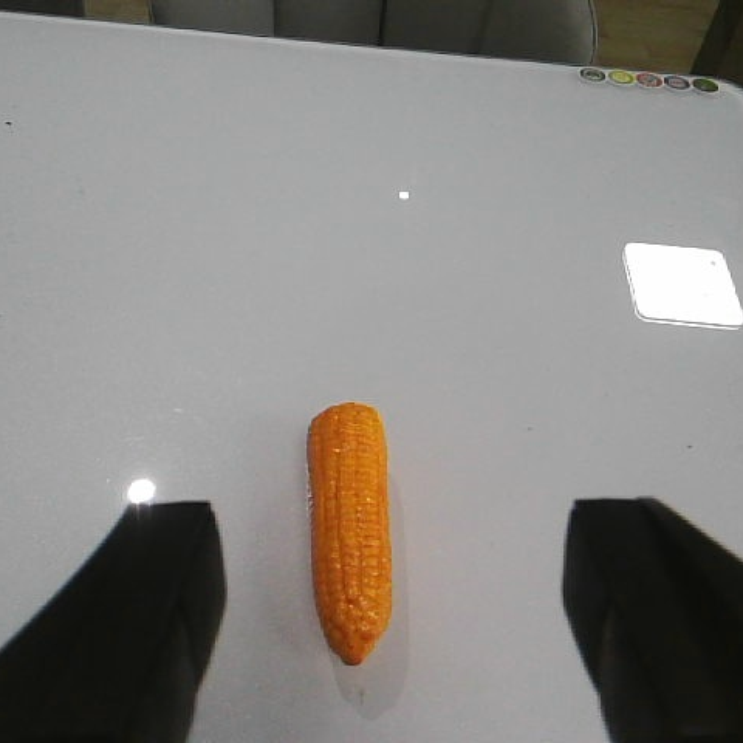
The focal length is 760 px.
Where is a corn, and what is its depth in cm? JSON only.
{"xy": [350, 530], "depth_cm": 37.3}
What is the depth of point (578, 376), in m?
0.503
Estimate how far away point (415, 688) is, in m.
0.366
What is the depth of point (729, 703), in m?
0.078
